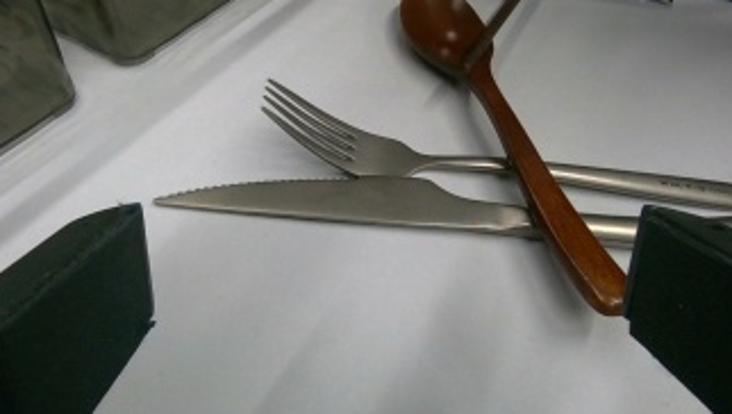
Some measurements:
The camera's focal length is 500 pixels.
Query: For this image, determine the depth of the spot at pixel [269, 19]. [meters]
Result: 0.239 meters.
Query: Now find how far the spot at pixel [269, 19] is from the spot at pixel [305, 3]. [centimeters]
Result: 2.4 centimeters.
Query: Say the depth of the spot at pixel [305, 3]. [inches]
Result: 9.9 inches.
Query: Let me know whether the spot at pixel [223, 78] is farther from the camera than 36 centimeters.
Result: No.
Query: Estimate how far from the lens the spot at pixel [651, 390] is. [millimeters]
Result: 149 millimeters.
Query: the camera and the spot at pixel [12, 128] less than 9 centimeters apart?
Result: No.
